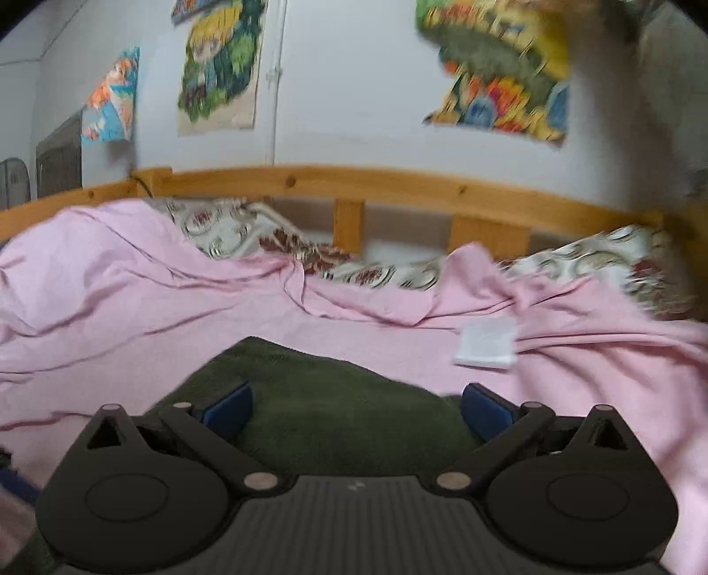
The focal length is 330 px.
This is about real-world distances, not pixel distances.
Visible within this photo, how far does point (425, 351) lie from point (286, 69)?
59.6 cm

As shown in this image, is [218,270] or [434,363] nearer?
[434,363]

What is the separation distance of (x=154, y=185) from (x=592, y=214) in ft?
2.855

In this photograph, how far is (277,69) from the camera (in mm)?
525

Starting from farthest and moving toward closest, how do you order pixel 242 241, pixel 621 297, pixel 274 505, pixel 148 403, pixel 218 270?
pixel 242 241 → pixel 218 270 → pixel 148 403 → pixel 621 297 → pixel 274 505

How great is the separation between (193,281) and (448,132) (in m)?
0.464

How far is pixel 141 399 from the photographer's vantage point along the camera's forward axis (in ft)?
0.850

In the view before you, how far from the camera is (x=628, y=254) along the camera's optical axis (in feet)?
0.871

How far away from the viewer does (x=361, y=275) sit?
1.501ft

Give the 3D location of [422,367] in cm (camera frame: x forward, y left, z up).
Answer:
(28.0, -5.7, -5.4)

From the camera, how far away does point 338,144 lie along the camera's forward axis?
1.799 feet

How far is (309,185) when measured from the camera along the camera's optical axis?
0.523m

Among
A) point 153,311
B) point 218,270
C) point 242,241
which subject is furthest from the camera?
point 242,241

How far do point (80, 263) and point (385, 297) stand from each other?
448mm

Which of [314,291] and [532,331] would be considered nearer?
[532,331]

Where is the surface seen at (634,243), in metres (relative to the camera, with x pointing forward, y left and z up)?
(0.268, -0.314, 0.071)

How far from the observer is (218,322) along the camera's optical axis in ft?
1.229

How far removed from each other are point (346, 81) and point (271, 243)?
33.0 cm

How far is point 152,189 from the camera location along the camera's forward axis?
628mm

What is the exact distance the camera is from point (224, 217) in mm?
533

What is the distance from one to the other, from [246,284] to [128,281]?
7.47 inches

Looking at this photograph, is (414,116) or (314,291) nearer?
(314,291)

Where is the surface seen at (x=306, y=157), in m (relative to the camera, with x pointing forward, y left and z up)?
(0.578, 0.095, 0.284)
